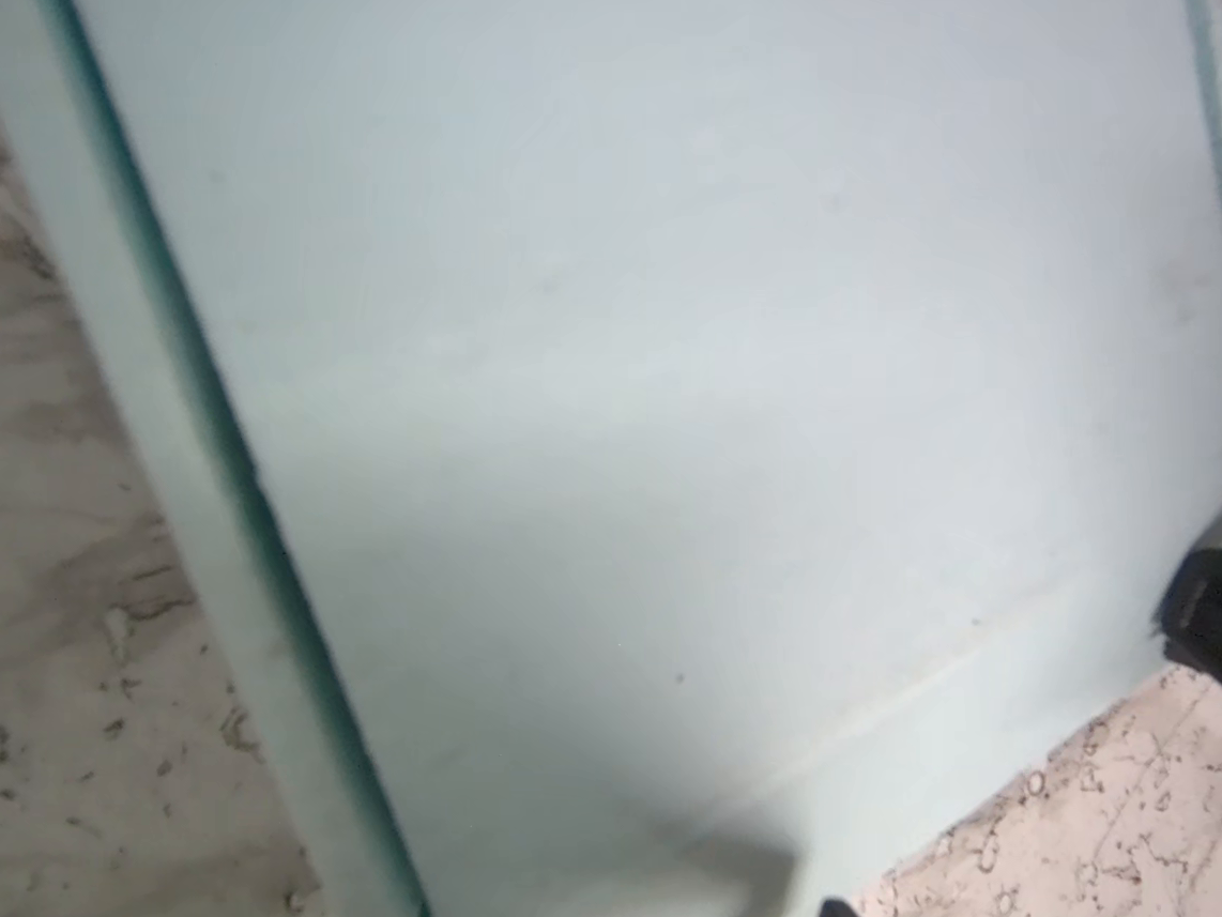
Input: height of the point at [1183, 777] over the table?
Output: 0.000 m
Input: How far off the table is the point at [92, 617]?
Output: 0.000 m
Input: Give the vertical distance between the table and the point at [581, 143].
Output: 0.045 m
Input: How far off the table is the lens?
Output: 0.114 m
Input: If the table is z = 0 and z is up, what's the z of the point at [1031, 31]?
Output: 0.043 m
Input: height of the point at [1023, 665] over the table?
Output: 0.040 m
